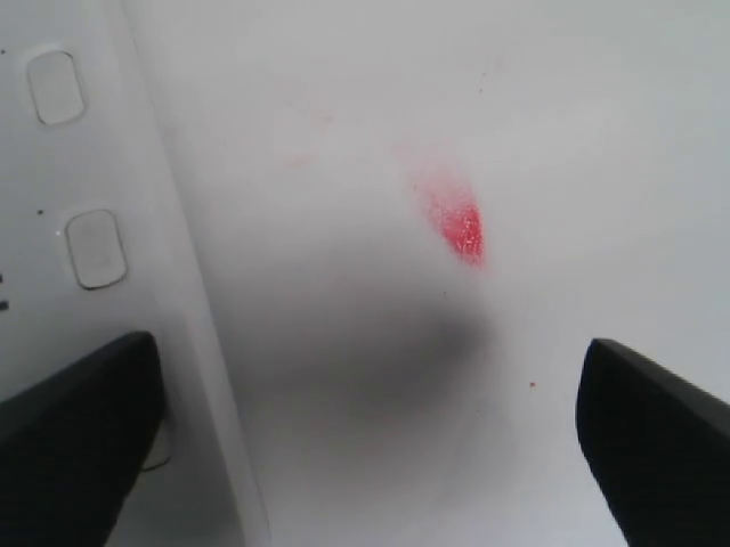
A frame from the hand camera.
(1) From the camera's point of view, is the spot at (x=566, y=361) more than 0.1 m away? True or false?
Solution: True
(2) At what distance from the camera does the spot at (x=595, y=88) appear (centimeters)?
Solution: Approx. 16.4 cm
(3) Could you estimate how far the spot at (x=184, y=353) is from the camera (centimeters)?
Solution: Approx. 12.8 cm
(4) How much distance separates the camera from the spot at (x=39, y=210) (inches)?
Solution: Approx. 5.1 in
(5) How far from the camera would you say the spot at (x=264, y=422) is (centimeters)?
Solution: Approx. 15.2 cm
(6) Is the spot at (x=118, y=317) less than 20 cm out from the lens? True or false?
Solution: True
